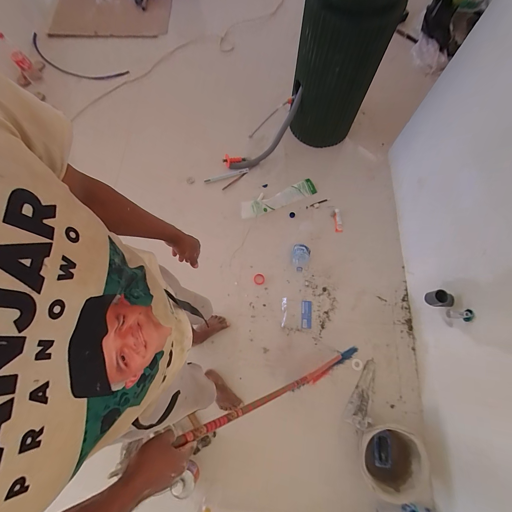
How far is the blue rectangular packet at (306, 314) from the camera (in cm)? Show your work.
Endpoints: (307, 300), (306, 329)
True size ≈ 15.4 cm
Size in the image = √((307 - 306)² + (329 - 300)²) = 29 px
Focal length ≈ 270 px
Depth = focal length × true size / size in the image = 270 × 15.4 / 29 = 143.4 cm
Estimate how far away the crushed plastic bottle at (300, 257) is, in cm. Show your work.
Endpoints: (300, 243), (300, 271)
True size ≈ 15.3 cm
Size in the image = 271 - 243 = 28 px
Depth = focal length × true size / size in the image = 270 × 15.3 / 28 = 147.5 cm
